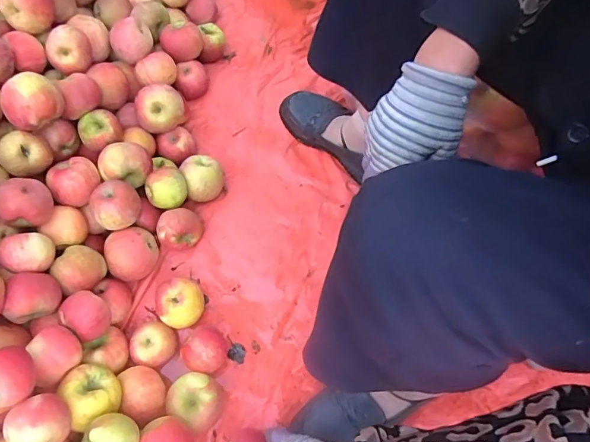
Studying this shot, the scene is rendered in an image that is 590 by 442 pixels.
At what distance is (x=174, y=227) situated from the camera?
2.070 feet

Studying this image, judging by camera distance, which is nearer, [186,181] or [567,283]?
[567,283]

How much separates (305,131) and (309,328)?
12.90 inches

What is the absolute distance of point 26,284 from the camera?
20.17 inches

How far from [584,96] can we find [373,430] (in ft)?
1.12

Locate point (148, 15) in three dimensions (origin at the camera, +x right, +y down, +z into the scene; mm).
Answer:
(-253, -354, 732)

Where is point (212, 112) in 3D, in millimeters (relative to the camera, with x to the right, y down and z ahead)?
(-155, -201, 795)

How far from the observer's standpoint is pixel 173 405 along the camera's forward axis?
21.12 inches

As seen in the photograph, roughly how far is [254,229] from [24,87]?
38.5 cm

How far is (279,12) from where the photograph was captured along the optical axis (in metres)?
0.93

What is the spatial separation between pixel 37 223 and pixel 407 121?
1.567 ft

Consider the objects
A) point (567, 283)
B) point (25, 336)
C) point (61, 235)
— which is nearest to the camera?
point (567, 283)

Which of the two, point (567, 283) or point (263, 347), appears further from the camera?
point (263, 347)

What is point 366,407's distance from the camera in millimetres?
552

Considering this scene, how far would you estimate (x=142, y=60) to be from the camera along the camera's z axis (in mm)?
705

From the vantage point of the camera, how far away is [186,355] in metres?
0.58

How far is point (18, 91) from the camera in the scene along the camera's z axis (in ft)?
1.77

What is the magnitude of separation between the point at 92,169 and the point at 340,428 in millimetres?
496

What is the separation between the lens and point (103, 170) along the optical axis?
2.049 ft

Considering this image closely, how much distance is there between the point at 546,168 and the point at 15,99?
0.61m

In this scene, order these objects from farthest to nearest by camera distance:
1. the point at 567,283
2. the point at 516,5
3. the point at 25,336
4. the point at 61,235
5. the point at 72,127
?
1. the point at 72,127
2. the point at 61,235
3. the point at 25,336
4. the point at 516,5
5. the point at 567,283

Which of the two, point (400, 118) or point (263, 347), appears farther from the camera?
point (263, 347)

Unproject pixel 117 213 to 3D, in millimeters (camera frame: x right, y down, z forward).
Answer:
(-254, -10, 596)
